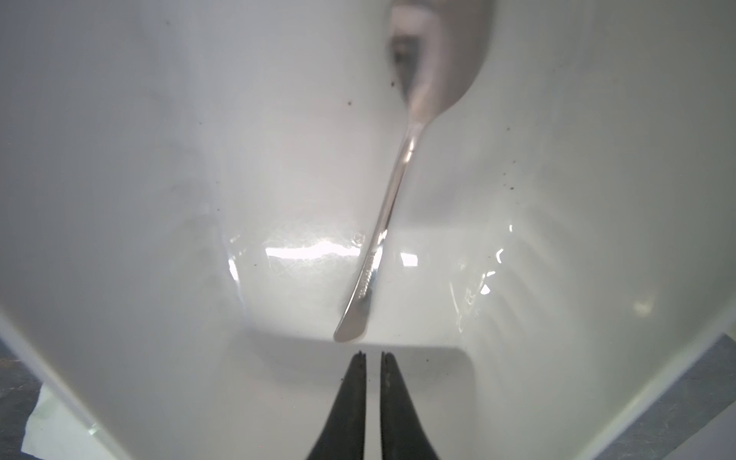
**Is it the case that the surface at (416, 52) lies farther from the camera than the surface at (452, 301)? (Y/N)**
N

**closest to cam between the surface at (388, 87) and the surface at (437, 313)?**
The surface at (388, 87)

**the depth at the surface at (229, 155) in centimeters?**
~10.7 cm

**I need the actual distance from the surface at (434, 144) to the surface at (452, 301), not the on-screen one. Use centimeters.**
~8.2 cm

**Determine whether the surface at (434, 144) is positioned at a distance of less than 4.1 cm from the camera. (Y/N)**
N

